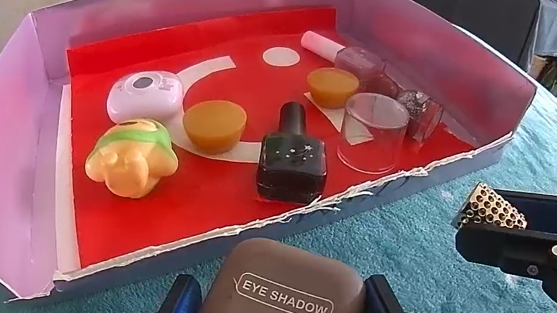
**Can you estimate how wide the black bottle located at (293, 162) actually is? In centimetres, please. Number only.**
3.2

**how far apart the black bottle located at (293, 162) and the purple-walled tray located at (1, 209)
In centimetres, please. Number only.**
14.4

